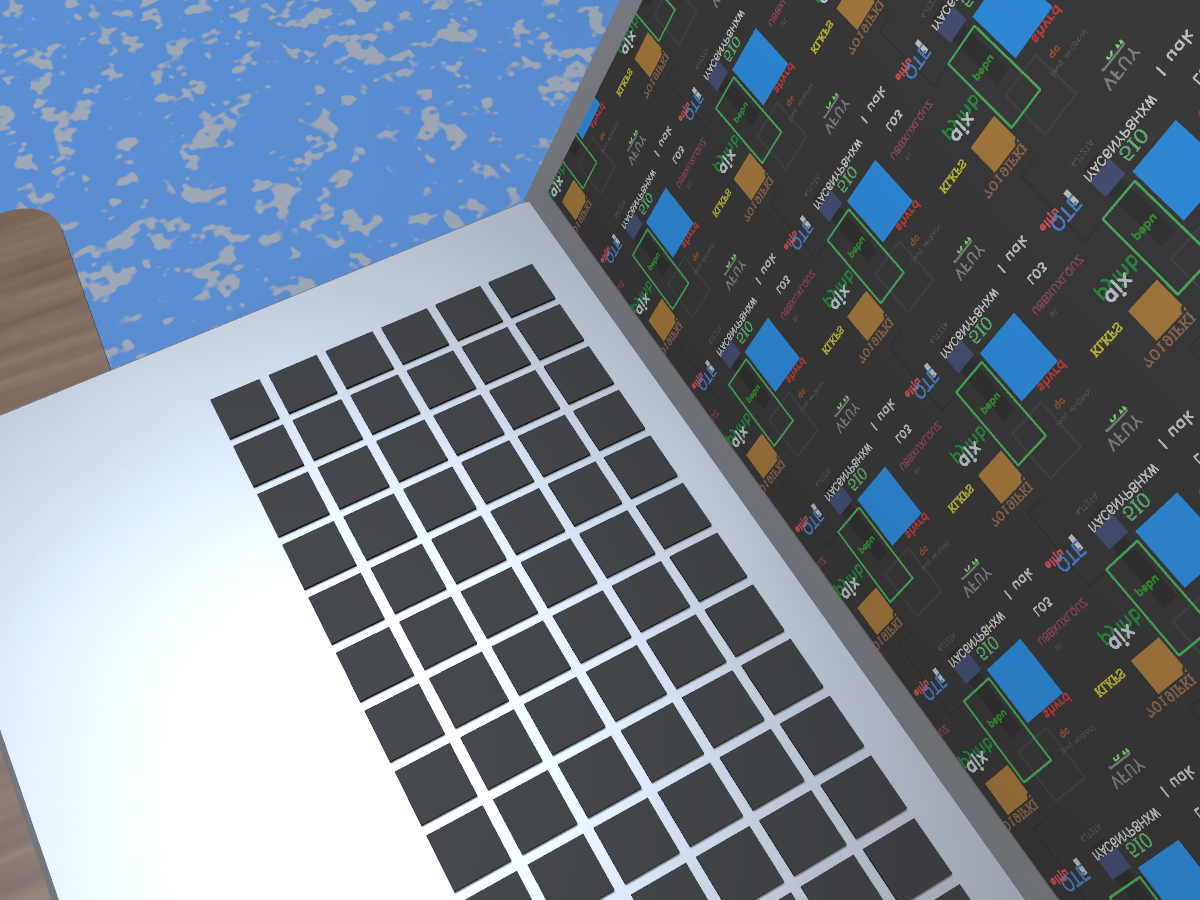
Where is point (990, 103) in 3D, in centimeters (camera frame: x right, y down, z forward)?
(9.1, -8.1, 31.2)

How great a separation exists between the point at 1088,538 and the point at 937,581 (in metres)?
0.045

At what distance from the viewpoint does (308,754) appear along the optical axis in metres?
0.351

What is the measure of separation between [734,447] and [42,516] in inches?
7.94

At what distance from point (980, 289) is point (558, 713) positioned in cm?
15.3

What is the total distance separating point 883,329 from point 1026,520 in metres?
0.061

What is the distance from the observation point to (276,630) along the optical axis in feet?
1.211

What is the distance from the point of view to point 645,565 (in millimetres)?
381

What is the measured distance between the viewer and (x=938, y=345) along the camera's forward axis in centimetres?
33.2

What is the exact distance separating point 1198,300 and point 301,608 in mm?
240

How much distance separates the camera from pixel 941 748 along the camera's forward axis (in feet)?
1.141

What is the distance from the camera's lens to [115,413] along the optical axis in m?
0.406

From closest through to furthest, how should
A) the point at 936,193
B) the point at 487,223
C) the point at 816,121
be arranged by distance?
the point at 936,193, the point at 816,121, the point at 487,223

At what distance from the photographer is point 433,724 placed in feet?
1.163

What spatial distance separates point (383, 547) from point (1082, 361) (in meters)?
0.194

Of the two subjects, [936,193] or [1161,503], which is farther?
[936,193]

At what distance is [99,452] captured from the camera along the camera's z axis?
1.308 feet

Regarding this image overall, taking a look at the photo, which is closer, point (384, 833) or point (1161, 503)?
point (1161, 503)

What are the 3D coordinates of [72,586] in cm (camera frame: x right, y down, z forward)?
(-14.8, 3.8, 37.5)

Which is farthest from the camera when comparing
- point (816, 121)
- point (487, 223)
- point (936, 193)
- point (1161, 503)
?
point (487, 223)

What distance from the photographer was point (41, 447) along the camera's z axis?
1.310 ft

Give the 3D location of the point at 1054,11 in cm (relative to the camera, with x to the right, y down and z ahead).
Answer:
(10.1, -9.7, 29.7)
